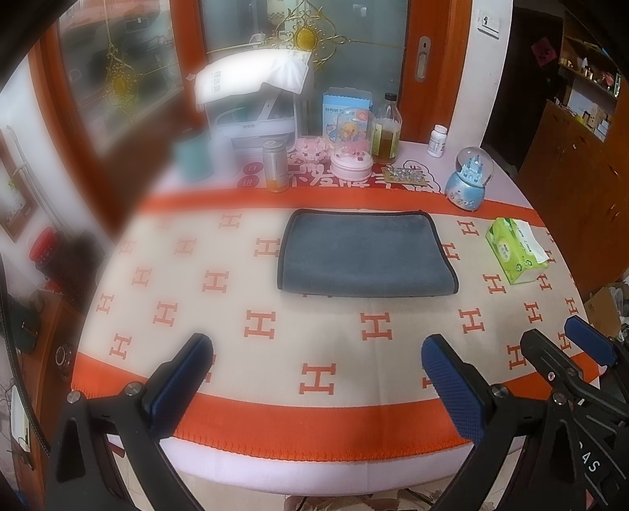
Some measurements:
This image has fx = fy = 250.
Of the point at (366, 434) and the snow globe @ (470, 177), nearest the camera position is the point at (366, 434).
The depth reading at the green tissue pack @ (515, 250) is 14.7 inches.
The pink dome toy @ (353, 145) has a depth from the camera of 21.6 inches.
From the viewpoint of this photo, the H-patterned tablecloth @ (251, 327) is 14.0 inches away.
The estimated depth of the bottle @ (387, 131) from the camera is 21.9 inches.
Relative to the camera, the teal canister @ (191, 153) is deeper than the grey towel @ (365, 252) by 4.4 inches.
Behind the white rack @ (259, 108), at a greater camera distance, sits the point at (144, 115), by 5.3 inches.
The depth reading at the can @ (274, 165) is 19.8 inches.
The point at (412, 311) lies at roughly 14.6 inches from the camera.
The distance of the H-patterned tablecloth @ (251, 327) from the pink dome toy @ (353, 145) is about 17.9 inches.
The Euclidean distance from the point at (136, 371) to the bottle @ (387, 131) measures 28.9 inches.
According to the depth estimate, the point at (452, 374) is 3.1 inches from the camera.
